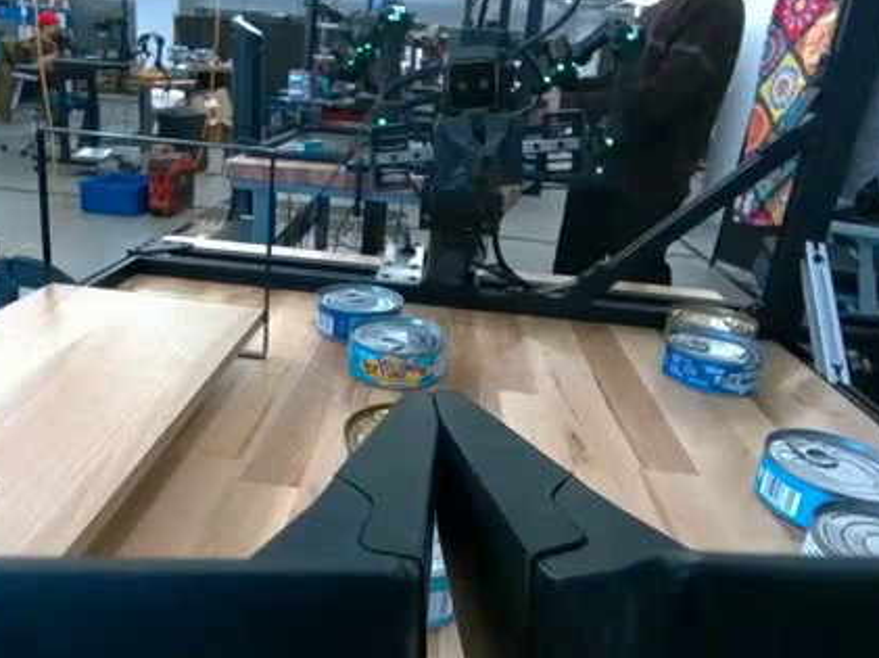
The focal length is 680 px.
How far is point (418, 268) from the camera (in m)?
0.805
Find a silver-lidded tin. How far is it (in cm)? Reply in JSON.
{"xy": [865, 531], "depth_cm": 35.9}
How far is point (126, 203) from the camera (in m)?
4.301
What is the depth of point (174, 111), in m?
3.752
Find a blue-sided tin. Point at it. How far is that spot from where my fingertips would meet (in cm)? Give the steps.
Where the fingertips would meet: pixel (438, 425), depth ≈ 11.0 cm
Blue-sided tin: pixel (397, 345), depth ≈ 55.4 cm
Ahead = object depth − fingertip depth = 55.4 − 11.0 = 44.4 cm
Right of the fingertips ≈ 0.8 cm
Down from the fingertips ≈ 1.2 cm
Distance = √(ahead² + right² + down²) = √(44.4² + 0.8² + 1.2²) = 44.4 cm
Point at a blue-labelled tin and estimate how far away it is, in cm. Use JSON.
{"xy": [823, 468], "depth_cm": 41.8}
